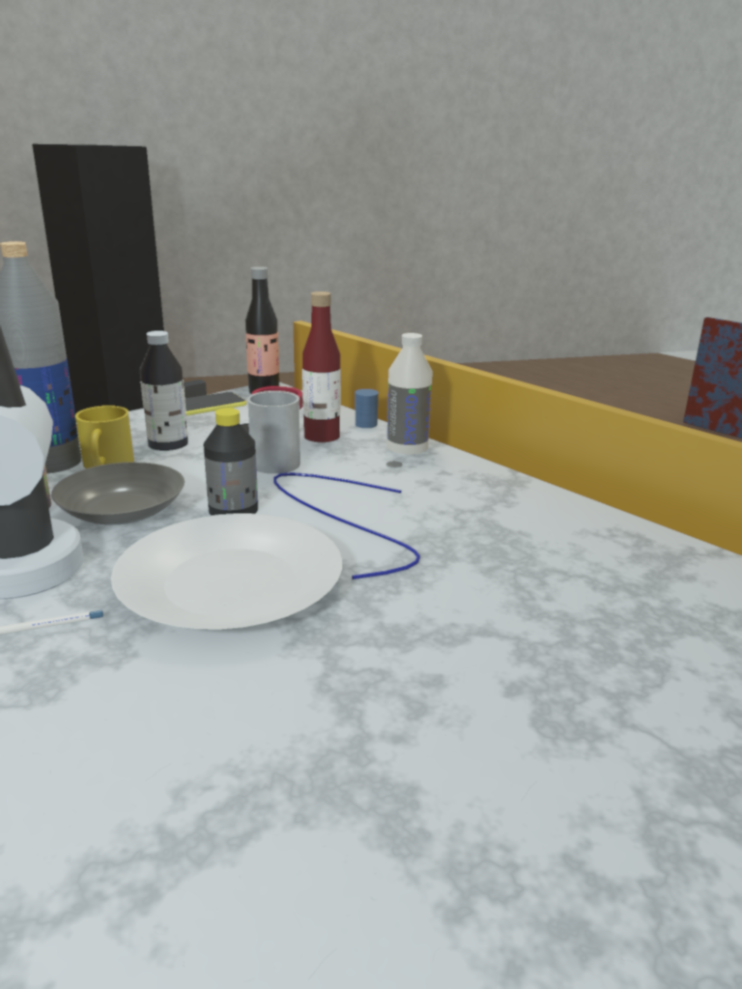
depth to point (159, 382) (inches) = 44.5
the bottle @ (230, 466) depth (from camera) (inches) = 36.7
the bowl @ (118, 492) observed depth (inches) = 40.2
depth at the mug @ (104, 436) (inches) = 42.4
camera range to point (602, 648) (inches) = 28.8
